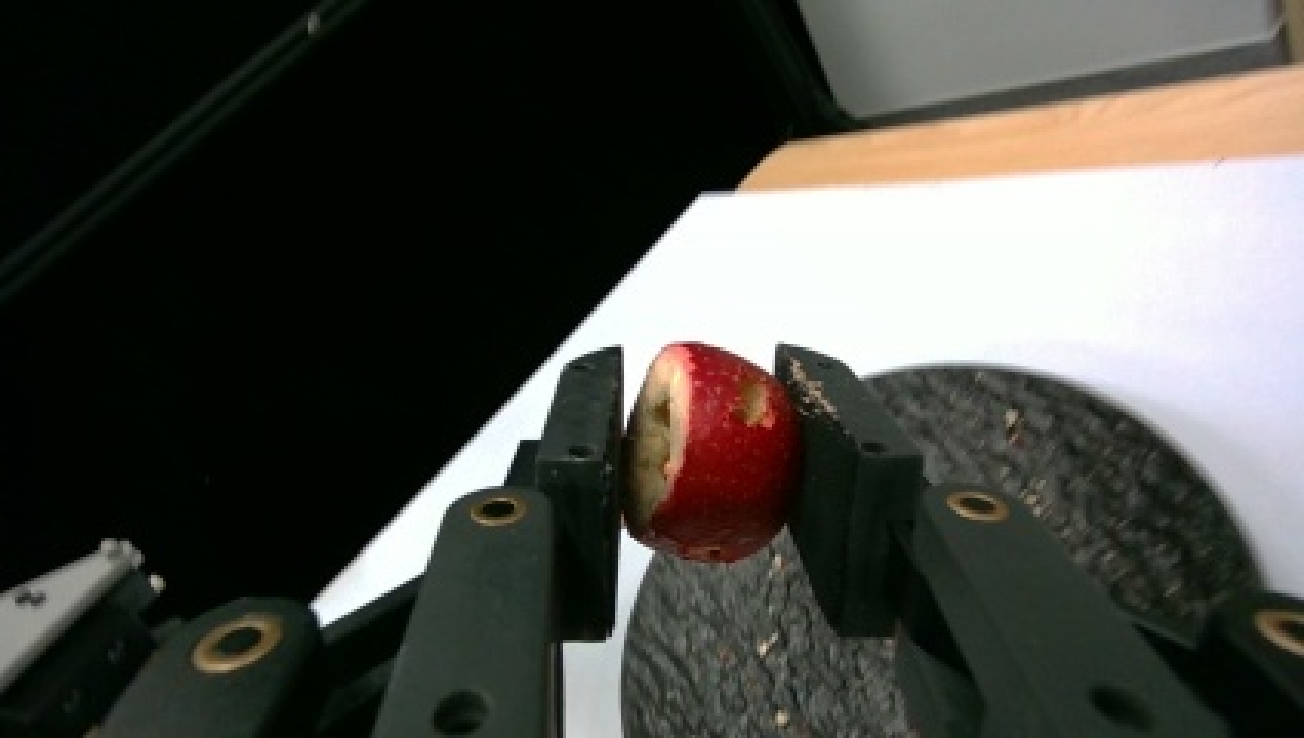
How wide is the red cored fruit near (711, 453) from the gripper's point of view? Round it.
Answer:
2 centimetres
